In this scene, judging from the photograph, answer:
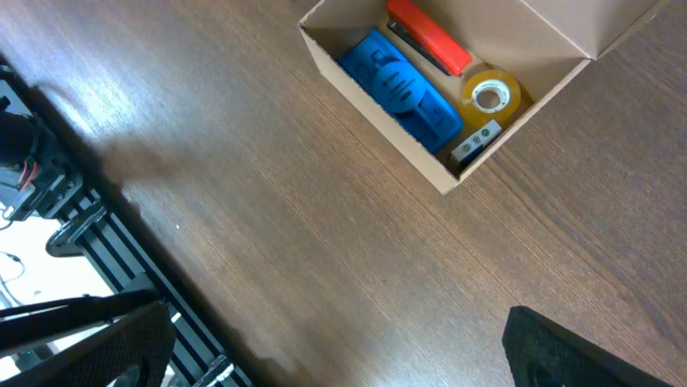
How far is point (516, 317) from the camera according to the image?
8.9cm

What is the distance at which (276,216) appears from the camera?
388mm

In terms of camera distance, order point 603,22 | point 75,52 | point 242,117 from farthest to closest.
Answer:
1. point 75,52
2. point 242,117
3. point 603,22

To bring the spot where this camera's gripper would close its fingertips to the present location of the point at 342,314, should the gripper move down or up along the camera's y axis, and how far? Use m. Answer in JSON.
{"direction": "down", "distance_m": 0.093}

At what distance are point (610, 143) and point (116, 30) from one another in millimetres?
593

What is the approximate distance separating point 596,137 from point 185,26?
484 mm

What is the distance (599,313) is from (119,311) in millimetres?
461

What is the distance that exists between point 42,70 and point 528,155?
2.013 ft

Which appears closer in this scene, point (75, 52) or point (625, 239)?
point (625, 239)

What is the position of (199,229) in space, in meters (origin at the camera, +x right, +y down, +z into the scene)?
(-0.163, 0.043, 0.401)

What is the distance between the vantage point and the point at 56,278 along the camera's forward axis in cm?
42.2

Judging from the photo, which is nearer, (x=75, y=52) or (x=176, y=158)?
(x=176, y=158)

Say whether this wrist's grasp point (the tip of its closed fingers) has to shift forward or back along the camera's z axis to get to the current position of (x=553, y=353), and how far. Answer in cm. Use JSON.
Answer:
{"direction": "back", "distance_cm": 2.1}

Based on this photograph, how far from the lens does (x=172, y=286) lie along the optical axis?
0.381m

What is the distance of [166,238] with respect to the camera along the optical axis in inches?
16.00

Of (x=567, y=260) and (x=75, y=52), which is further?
(x=75, y=52)

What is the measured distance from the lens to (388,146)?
1.237ft

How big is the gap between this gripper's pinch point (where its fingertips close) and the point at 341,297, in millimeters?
283

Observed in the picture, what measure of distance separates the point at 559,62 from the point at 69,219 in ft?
1.770

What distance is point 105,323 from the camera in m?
0.321

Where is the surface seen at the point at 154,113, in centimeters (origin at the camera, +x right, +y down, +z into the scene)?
(-23.0, -9.7, 42.7)

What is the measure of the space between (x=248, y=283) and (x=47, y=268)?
0.262 meters

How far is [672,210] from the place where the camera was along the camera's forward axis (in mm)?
327

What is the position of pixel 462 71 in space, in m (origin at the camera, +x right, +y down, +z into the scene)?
(0.131, -0.129, 0.372)

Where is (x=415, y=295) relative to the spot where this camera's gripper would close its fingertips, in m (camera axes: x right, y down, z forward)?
(0.077, 0.070, 0.261)

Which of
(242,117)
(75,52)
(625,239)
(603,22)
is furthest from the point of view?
(75,52)

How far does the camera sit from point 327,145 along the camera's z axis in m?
0.388
